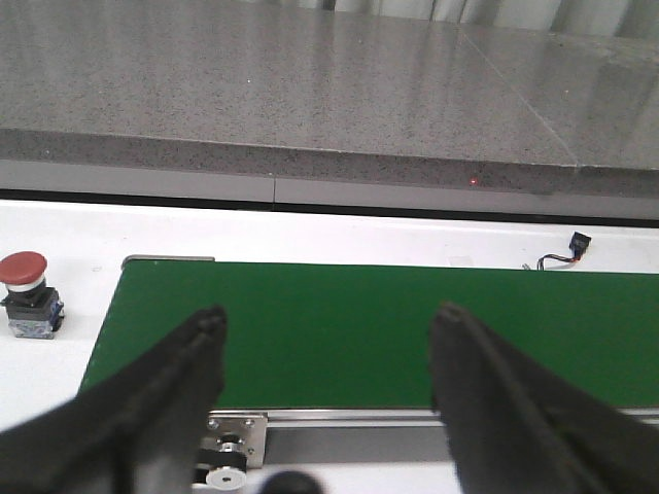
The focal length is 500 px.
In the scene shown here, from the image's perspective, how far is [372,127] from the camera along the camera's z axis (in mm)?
657

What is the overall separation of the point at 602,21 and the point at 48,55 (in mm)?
1170

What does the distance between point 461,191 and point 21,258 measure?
19.47 inches

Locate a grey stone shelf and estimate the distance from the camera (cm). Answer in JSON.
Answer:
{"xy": [310, 93], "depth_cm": 72.5}

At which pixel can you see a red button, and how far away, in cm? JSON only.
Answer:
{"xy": [28, 292], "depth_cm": 43.0}

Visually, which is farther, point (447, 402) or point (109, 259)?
point (109, 259)

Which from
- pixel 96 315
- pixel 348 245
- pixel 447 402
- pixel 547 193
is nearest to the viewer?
pixel 447 402

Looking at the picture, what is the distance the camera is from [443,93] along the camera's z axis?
77.8 centimetres

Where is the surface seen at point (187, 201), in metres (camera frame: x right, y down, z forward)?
(-0.180, -0.029, 0.640)

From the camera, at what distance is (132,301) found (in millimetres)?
415

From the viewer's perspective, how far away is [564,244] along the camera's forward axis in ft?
2.151

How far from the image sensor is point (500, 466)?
8.3 cm

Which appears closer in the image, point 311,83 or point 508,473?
point 508,473

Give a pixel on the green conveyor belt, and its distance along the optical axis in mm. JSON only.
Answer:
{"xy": [370, 329], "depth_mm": 415}

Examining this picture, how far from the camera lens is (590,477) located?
0.064 m

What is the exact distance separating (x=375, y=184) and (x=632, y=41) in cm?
90.2

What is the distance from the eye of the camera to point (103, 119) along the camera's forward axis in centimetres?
59.2

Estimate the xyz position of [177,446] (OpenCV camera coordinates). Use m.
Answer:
(-0.027, 0.039, 0.089)

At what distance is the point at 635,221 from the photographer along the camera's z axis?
713mm

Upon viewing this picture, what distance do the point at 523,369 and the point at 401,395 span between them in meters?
0.300
